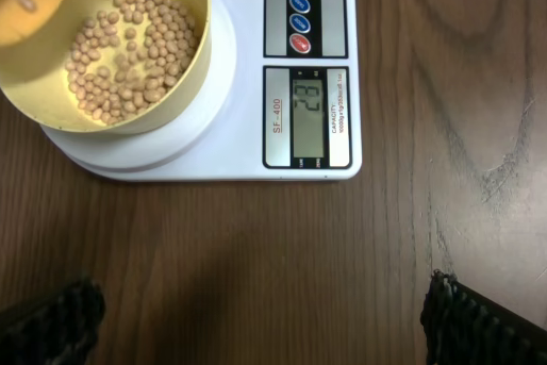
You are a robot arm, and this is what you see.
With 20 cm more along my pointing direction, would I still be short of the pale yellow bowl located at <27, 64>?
Nope
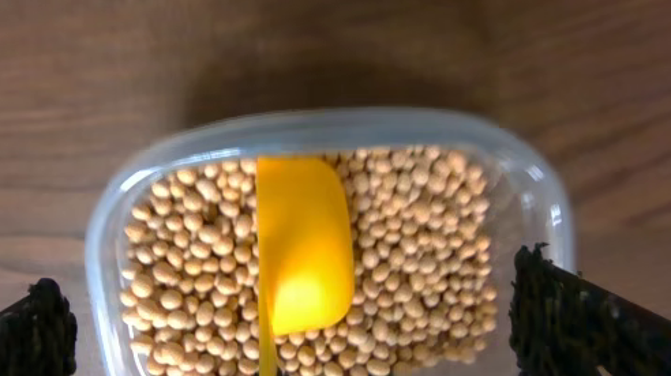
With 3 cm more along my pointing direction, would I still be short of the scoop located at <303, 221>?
Yep
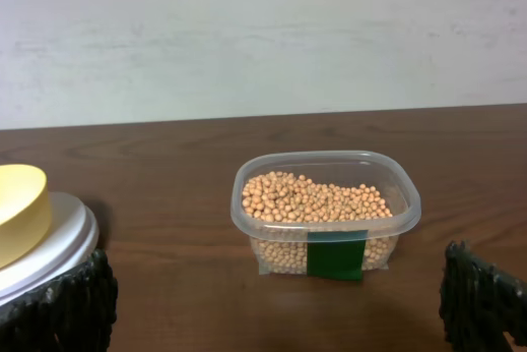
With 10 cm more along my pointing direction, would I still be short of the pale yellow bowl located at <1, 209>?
Yep
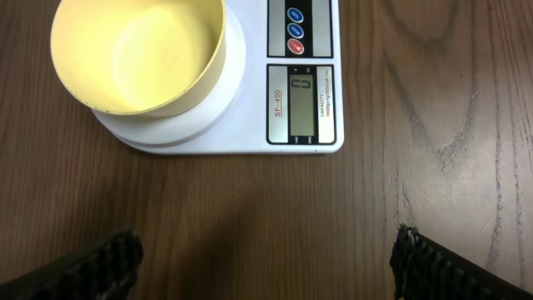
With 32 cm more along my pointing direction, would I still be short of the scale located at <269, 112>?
Nope
